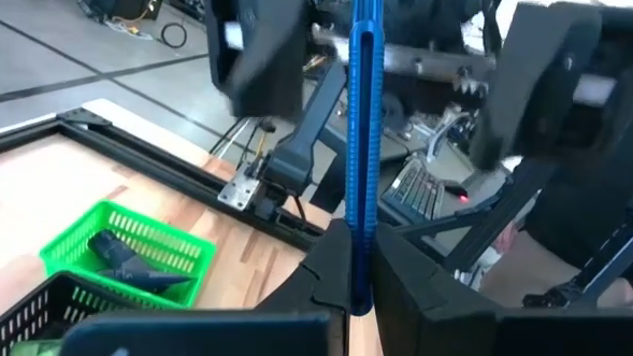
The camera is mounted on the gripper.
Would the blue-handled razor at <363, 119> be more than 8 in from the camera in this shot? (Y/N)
N
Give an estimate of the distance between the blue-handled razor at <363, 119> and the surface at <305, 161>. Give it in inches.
A straight line from the blue-handled razor at <363, 119> to the surface at <305, 161> would be 18.8 in long.
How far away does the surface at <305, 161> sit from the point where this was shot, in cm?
The estimated depth of the surface at <305, 161> from the camera is 57.3 cm.
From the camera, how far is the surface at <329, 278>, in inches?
The distance between the lens and the surface at <329, 278> is 2.7 in.
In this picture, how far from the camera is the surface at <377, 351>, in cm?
Relative to the camera, the surface at <377, 351> sits at a depth of 52.5 cm.
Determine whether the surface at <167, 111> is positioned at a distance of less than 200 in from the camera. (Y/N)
Y
